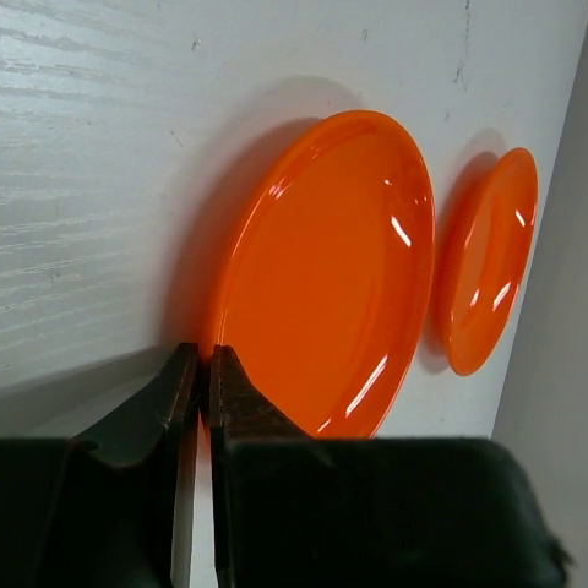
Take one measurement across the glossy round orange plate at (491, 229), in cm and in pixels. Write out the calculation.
True span ≈ 13.8 cm
Edges: (457, 372), (508, 151)
Span in the image = √((508 − 457)² + (372 − 151)²) = 227 px
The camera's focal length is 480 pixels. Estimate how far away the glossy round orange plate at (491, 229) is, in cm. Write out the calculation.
Depth = focal length × true span / span in the image = 480 × 13.8 / 227 = 29.2 cm
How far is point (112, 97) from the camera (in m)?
0.11
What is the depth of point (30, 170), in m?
0.10
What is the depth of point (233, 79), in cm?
13.4
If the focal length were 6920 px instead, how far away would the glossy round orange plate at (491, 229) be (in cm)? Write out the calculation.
Depth = focal length × true span / span in the image = 6920 × 13.8 / 227 = 420.7 cm
